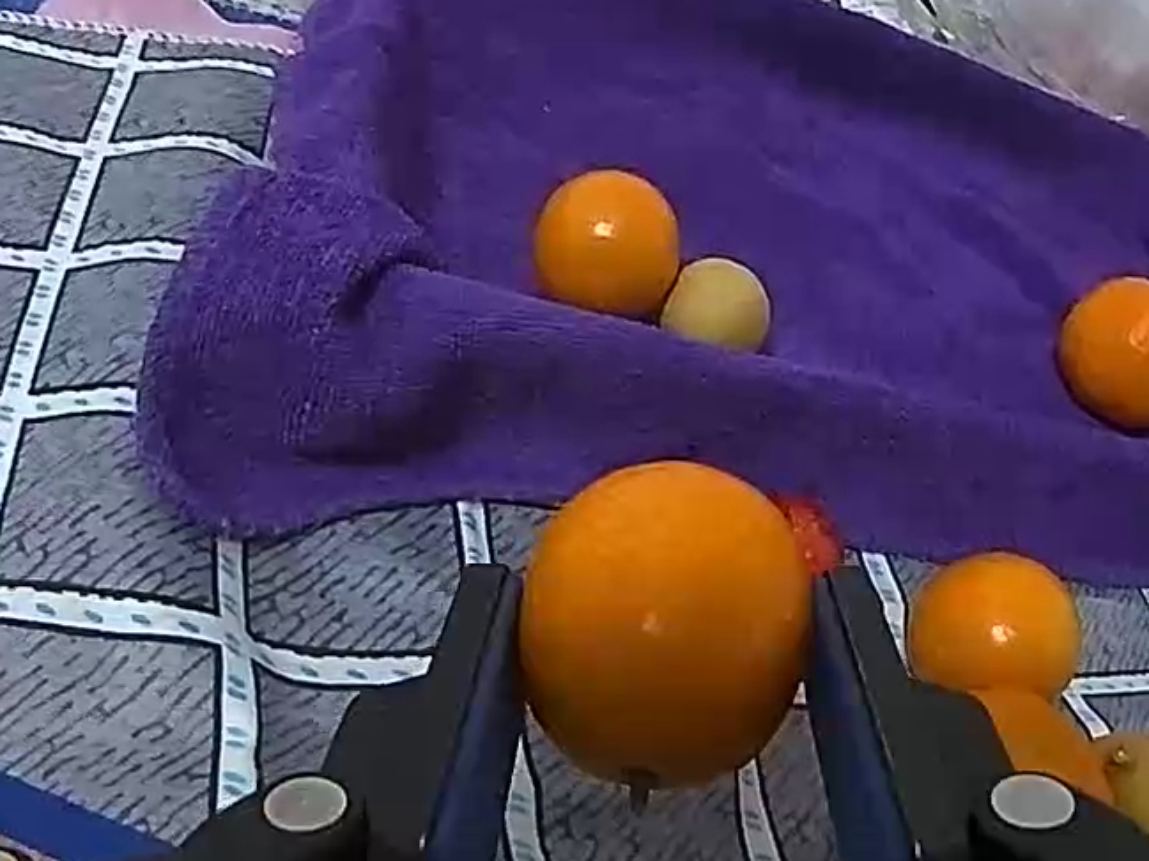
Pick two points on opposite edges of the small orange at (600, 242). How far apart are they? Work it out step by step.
Actual size ≈ 3.0 cm
Opposite edges: (533, 242), (678, 242)
Size in the image = 678 − 533 = 145 px
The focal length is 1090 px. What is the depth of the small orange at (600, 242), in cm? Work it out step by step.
Depth = focal length × actual size ÷ size in the image = 1090 × 3.0 ÷ 145 = 22.6 cm
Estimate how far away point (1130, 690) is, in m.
0.22
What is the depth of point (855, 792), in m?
0.09
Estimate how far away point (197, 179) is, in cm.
20.6
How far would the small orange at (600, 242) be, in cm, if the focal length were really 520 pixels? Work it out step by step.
Depth = focal length × actual size ÷ size in the image = 520 × 3.0 ÷ 145 = 10.8 cm
